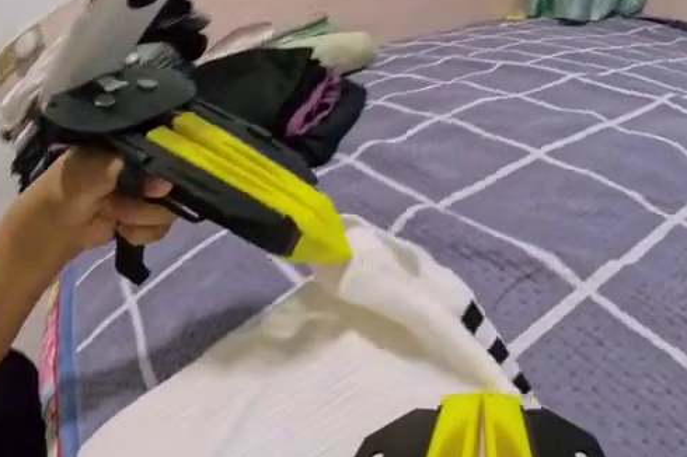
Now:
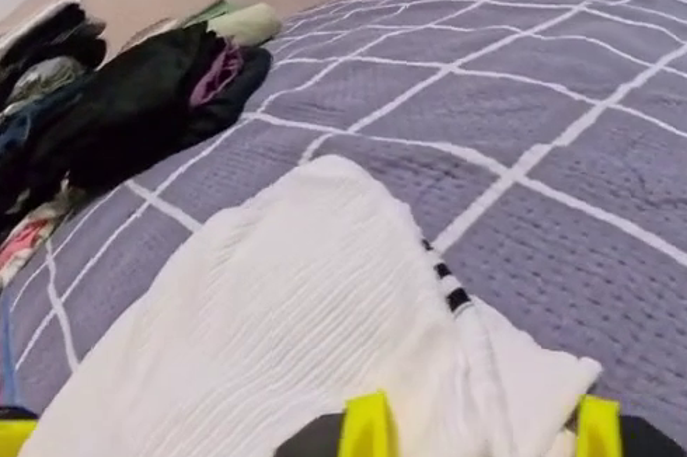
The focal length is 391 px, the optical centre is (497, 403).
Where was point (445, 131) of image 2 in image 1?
[530, 226]
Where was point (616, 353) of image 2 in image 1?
out of view
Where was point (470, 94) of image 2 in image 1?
[555, 188]
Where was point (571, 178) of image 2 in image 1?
[636, 301]
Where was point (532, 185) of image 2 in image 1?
[601, 302]
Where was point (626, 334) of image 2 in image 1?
[660, 456]
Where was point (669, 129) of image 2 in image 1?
out of view
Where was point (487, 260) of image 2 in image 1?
[555, 370]
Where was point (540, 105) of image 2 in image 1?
[617, 213]
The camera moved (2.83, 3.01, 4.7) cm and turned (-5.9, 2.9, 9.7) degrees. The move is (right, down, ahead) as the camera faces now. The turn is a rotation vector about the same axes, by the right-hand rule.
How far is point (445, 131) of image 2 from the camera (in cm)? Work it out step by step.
Same point in image 1: (530, 226)
Lens distortion: too large to triangulate
Depth ≈ 30.3 cm
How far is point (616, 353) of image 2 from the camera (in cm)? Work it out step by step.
Same point in image 1: out of view, so can't triangulate
Depth ≈ 20.3 cm
